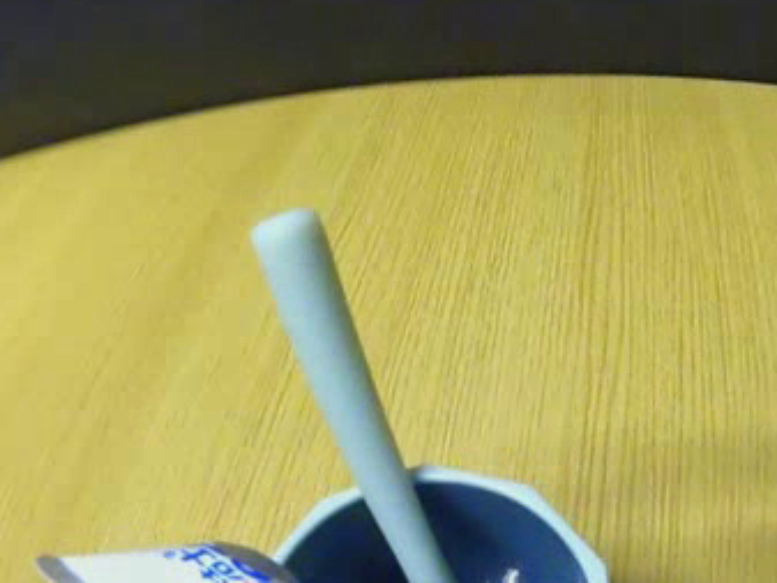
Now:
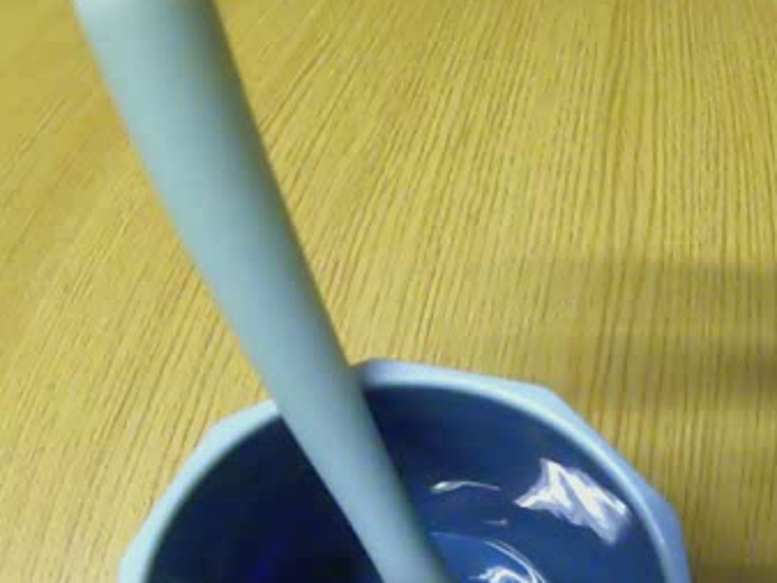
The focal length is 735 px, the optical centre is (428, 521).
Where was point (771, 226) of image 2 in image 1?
[721, 331]
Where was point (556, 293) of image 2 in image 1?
[548, 410]
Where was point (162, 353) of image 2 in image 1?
[248, 476]
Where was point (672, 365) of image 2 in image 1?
[642, 456]
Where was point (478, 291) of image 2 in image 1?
[487, 413]
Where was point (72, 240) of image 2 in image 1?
[167, 387]
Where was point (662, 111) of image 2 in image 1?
[628, 244]
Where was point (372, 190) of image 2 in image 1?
[400, 338]
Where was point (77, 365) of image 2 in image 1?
[180, 486]
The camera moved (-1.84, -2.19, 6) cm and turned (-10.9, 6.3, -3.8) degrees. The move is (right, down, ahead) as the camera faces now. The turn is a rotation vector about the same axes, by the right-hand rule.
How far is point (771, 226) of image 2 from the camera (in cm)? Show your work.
In image 1: (721, 331)
Lens distortion: too large to triangulate
Depth ~ 22.1 cm
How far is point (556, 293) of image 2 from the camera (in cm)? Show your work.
In image 1: (548, 410)
Lens distortion: too large to triangulate
Depth ~ 21.8 cm
